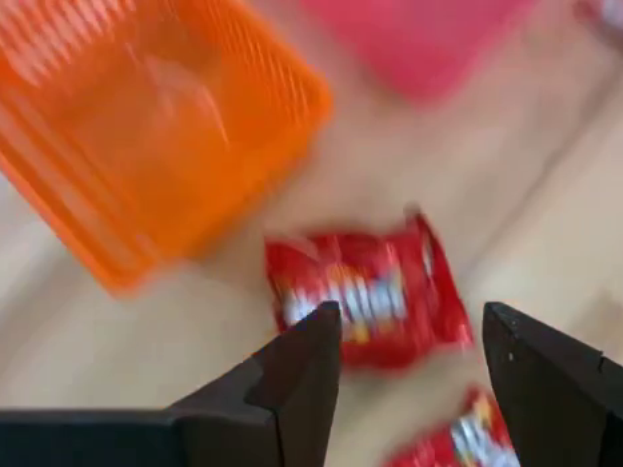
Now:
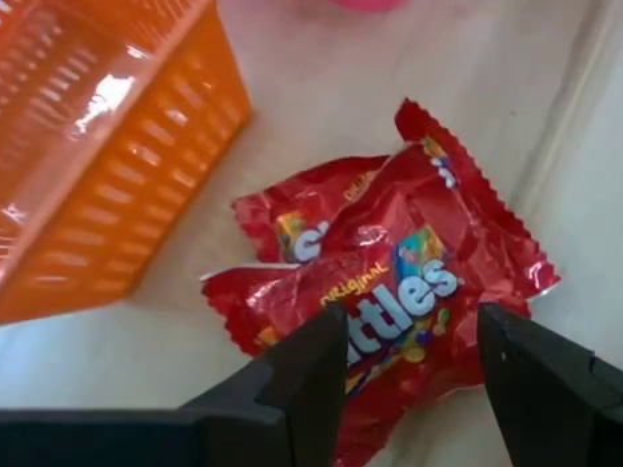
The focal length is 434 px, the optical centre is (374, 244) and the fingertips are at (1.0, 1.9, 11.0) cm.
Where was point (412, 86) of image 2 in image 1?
[425, 176]
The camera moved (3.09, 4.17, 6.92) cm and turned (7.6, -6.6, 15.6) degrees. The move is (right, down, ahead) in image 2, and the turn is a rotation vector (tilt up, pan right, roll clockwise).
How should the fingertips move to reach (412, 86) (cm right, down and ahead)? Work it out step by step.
Same point in image 1: (425, 176)
Lens distortion: small
Without the rotation = (425, 176) rotated by (-7.6, 6.6, -15.6) degrees = (462, 215)
Shift in y = 215 - 86 = 129 px
Pixels from centre = 215 - 244 = -29 px
Depth = (focal length · move down - pixels from centre · move ahead) / shift = (434 · 4.17 - (-29) · 6.92) / 129 = (1809.78 - (-200.68)) / 129 = 2010.46 / 129 = 15.6 cm
Right of the camera = (x - centre x) · depth / focal length = (412 - 374) · 15.6 / 434 = 1.4 cm
Down from the camera = (y - centre y) · depth / focal length = (86 - 244) · 15.6 / 434 = -5.7 cm
Offset = (right, down, depth) - fingertips = (1.4, -5.7, 15.6) - (1.0, 1.9, 11.0) = (0.4, -7.6, 4.6) cm
Between the fingers? no
